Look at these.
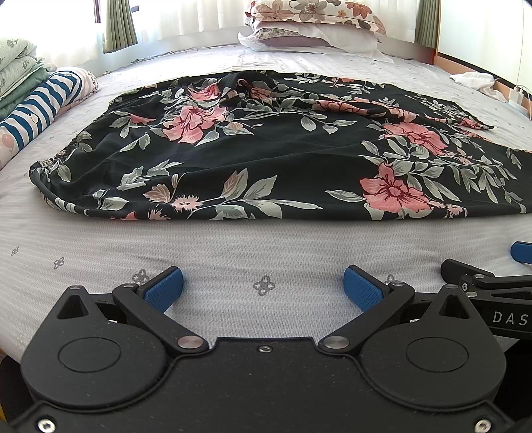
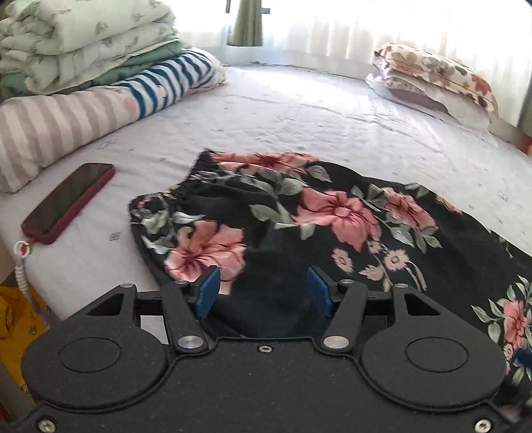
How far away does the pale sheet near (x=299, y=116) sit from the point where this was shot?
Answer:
572 mm.
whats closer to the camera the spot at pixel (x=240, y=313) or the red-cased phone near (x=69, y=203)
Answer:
The spot at pixel (x=240, y=313).
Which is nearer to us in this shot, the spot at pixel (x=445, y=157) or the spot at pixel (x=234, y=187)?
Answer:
The spot at pixel (x=234, y=187).
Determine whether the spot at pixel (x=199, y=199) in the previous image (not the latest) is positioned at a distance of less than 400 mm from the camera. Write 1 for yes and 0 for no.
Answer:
1
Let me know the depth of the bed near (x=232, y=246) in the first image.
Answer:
158 mm.
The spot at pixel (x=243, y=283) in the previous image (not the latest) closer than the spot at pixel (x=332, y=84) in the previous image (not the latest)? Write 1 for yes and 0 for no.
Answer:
1
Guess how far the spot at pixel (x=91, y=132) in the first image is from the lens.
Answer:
282 mm.
